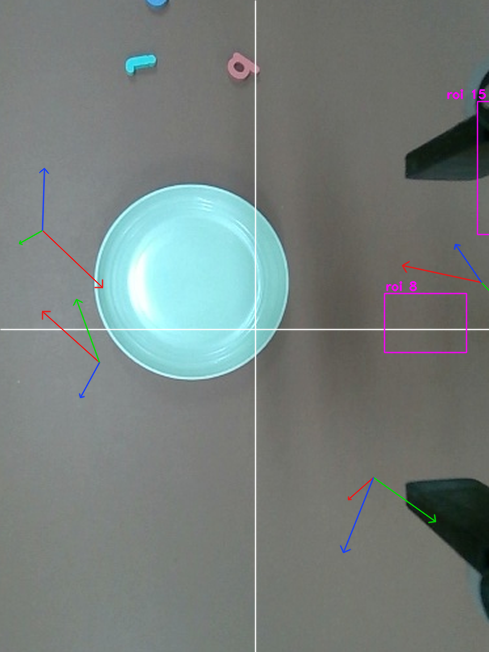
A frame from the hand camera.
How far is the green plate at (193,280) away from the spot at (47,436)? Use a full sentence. The vector from the green plate at (193,280) to the spot at (47,436) has a length of 21.9 centimetres.
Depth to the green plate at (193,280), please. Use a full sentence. The camera is separated from the green plate at (193,280) by 53.2 centimetres.
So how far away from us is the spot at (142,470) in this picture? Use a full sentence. The camera is separated from the spot at (142,470) by 54.0 centimetres.
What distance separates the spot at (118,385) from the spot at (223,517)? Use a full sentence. Going straight from the spot at (118,385) to the spot at (223,517) covers 18.4 centimetres.
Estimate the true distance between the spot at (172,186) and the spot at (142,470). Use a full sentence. The estimated distance from the spot at (142,470) to the spot at (172,186) is 29.6 centimetres.
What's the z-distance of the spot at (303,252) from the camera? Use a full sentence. The image puts the spot at (303,252) at a depth of 55.8 centimetres.
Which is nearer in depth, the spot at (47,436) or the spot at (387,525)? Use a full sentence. Of the spot at (47,436) and the spot at (387,525), the shallower in depth is the spot at (47,436).
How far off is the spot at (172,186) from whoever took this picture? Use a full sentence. The distance between the lens and the spot at (172,186) is 49.9 centimetres.
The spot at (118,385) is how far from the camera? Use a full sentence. The distance from the camera to the spot at (118,385) is 52.9 centimetres.
